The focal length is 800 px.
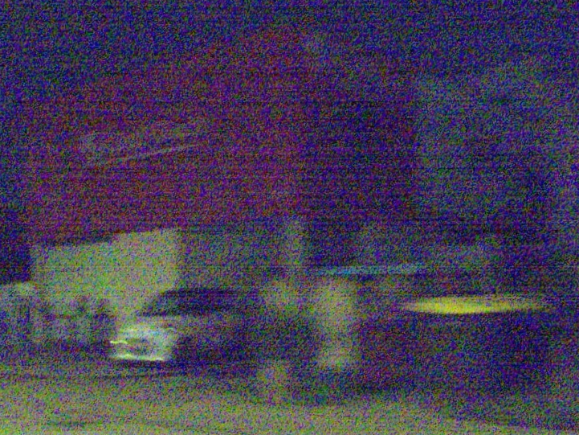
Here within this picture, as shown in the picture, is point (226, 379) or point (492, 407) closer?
point (492, 407)

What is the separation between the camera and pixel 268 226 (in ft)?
60.2

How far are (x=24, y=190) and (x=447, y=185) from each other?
1249cm

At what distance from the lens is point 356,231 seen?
19715 mm

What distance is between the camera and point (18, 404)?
432 inches

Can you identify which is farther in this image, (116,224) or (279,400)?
(116,224)

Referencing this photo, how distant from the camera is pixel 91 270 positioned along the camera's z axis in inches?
865

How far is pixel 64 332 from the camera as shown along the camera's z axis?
22896 millimetres

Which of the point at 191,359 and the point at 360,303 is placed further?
the point at 191,359

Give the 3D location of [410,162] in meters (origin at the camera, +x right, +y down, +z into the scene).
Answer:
(3.17, -1.37, 21.69)

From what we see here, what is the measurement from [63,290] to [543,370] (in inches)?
646

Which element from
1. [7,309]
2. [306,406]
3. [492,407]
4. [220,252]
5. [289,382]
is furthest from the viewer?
[7,309]

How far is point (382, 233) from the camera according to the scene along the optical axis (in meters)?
20.5

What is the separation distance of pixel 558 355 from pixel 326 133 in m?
9.37

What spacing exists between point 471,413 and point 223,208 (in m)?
10.7

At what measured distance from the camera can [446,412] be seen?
9237 millimetres

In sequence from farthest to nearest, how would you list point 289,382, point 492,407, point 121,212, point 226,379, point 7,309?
1. point 7,309
2. point 121,212
3. point 226,379
4. point 289,382
5. point 492,407

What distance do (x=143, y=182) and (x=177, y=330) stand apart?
6.53 meters

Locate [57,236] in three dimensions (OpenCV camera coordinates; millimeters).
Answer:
(-6685, 542, 22653)

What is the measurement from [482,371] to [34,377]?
8795mm

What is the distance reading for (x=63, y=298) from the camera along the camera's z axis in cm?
2297

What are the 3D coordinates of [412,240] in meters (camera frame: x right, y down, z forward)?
(3.24, 0.63, 21.60)

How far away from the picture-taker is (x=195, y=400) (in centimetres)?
1051
